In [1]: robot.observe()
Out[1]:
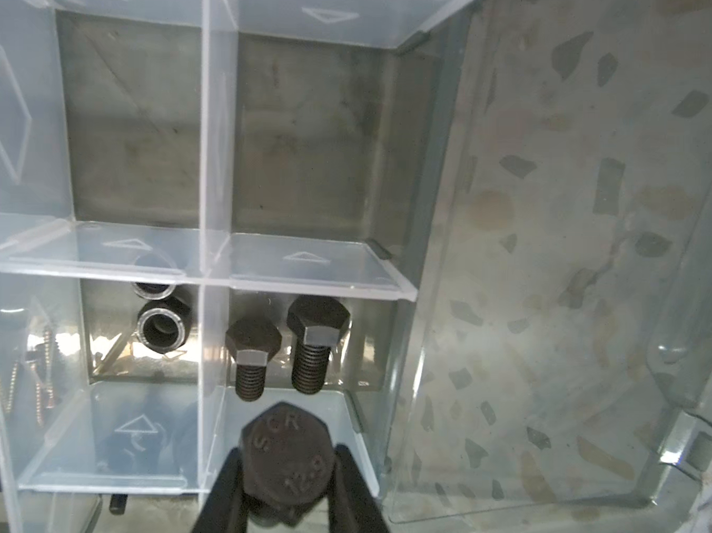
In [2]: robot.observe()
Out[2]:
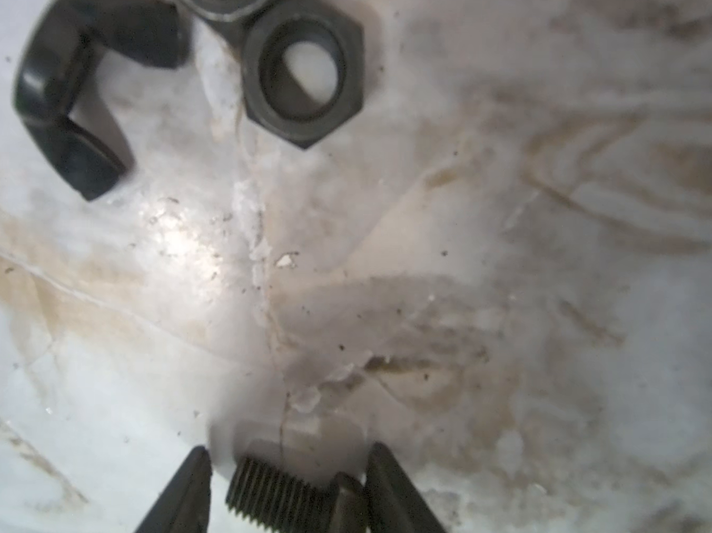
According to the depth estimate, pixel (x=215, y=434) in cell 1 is 12.7 cm from the camera.
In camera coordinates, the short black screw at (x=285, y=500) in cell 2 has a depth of 8.8 cm.
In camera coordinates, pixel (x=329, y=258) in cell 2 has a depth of 8.1 cm.
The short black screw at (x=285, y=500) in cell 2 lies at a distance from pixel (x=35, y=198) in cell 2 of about 9.1 cm.
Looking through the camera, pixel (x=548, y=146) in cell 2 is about 7.9 cm away.
